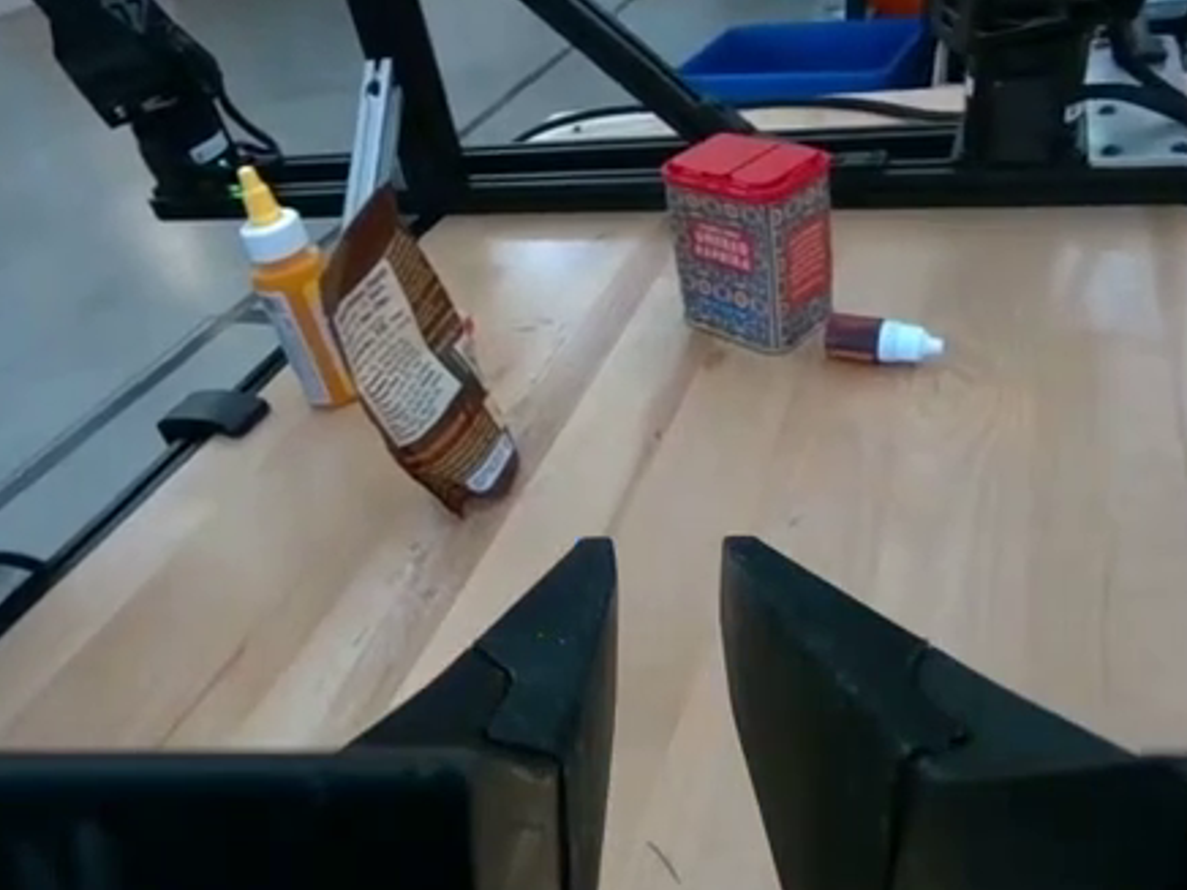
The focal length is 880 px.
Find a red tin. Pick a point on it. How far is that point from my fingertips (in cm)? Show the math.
Where the fingertips would meet: at (663, 572), depth ≈ 10.9 cm
Red tin: at (750, 240), depth ≈ 37.8 cm
Forward = object depth − fingertip depth = 37.8 − 10.9 = 26.9 cm
Right of the fingertips ≈ 6.3 cm
Down from the fingertips ≈ -9.7 cm
Distance = √(forward² + right² + down²) = √(26.9² + 6.3² + (-9.7)²) = 29.3 cm
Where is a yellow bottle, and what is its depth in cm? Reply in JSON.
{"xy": [279, 292], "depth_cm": 40.5}
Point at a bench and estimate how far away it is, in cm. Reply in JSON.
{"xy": [1065, 526], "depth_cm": 29.0}
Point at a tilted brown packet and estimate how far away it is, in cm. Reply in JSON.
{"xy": [412, 355], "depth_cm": 33.4}
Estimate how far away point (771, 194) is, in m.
0.36
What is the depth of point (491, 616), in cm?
31.2
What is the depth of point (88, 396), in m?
2.23
